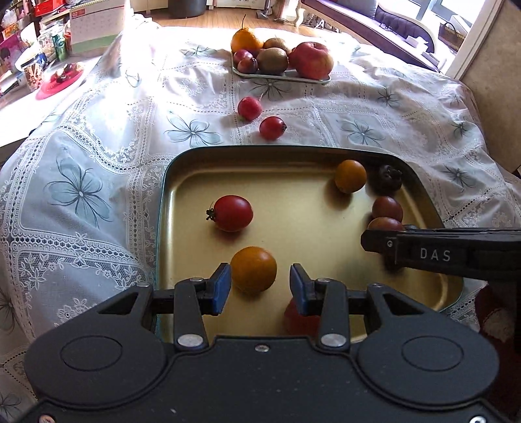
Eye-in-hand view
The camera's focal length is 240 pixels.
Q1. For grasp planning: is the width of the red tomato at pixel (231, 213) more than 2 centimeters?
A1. yes

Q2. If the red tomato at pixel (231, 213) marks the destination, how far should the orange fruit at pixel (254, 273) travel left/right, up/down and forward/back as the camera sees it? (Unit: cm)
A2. left by 2.2, up by 4.7, forward by 3.0

